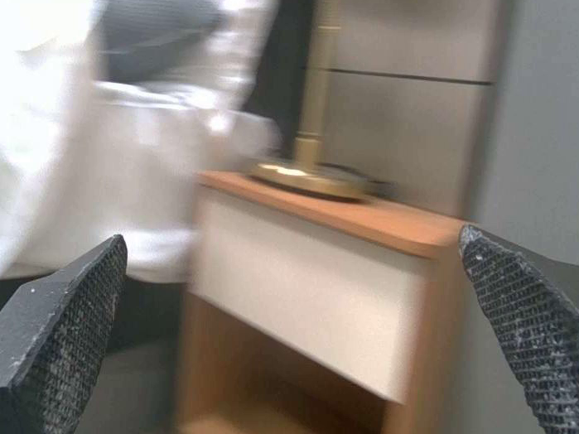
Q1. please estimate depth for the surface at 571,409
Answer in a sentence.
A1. The depth is 8.5 cm.

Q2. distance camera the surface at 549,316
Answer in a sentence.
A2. It's roughly 9.1 cm from the lens.

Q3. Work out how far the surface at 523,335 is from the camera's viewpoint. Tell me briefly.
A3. 9.9 cm or so.

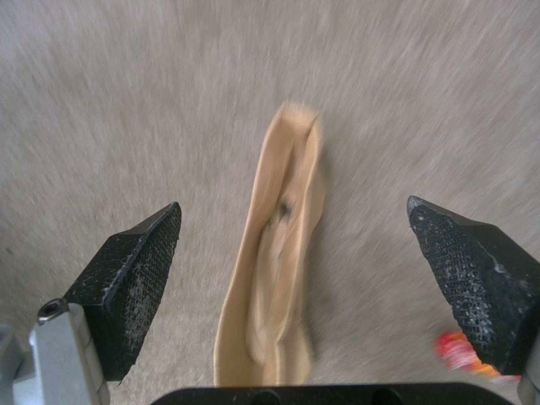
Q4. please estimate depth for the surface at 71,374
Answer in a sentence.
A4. The depth is 5.9 cm.

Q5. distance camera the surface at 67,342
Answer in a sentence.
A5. It's roughly 6.2 cm from the lens.

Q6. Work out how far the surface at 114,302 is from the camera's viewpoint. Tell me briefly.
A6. 7.3 cm or so.

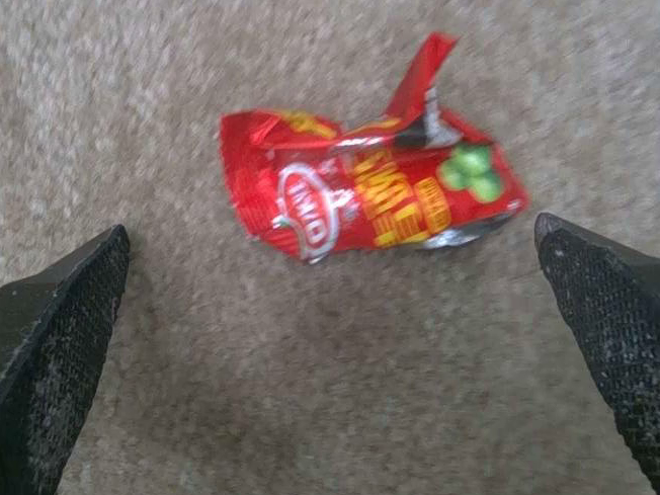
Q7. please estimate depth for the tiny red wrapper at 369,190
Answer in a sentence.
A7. The depth is 12.5 cm.

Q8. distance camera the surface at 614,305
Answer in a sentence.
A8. It's roughly 9.9 cm from the lens.

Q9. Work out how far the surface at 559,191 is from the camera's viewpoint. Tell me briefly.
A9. 14.9 cm or so.

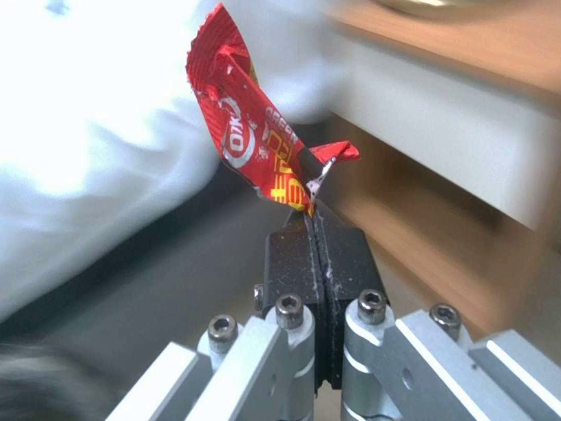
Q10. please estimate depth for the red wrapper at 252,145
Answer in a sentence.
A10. The depth is 12.8 cm.

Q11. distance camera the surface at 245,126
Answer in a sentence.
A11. It's roughly 12.6 cm from the lens.

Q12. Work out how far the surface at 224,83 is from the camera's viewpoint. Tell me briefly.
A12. 12.2 cm or so.

